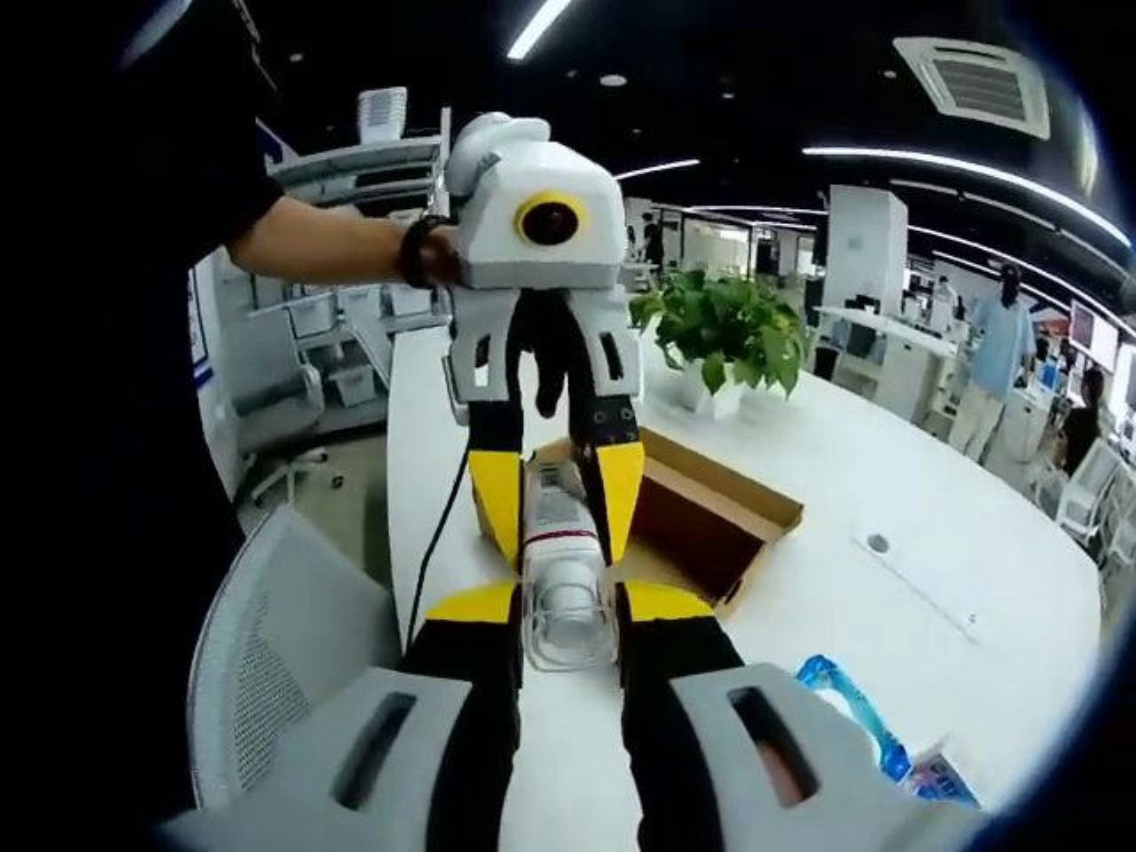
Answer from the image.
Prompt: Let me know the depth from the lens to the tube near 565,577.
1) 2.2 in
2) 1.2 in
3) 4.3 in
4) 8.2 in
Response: 3

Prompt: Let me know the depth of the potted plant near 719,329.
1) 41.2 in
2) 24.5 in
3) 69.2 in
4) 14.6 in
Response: 2

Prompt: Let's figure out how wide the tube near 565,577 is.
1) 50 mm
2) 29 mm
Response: 2

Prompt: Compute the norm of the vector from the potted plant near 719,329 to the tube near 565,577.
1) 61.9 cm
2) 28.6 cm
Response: 1

